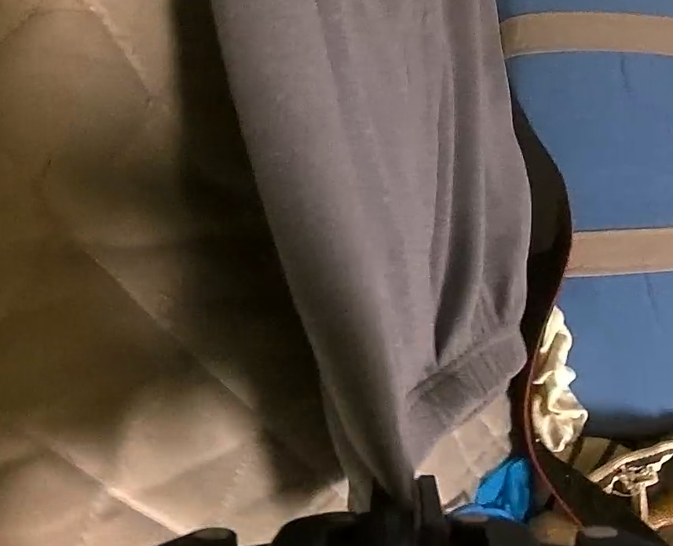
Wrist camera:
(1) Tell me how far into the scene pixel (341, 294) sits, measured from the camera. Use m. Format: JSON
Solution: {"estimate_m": 0.128}
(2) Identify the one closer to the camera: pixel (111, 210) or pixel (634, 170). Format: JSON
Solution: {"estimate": "pixel (111, 210)"}
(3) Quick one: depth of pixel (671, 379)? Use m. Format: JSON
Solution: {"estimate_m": 0.485}
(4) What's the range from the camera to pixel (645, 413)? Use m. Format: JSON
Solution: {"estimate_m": 0.492}
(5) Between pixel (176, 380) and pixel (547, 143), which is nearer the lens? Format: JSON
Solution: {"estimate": "pixel (176, 380)"}
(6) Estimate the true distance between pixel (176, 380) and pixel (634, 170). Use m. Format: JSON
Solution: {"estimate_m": 0.475}
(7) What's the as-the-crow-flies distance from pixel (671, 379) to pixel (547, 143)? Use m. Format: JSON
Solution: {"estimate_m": 0.254}
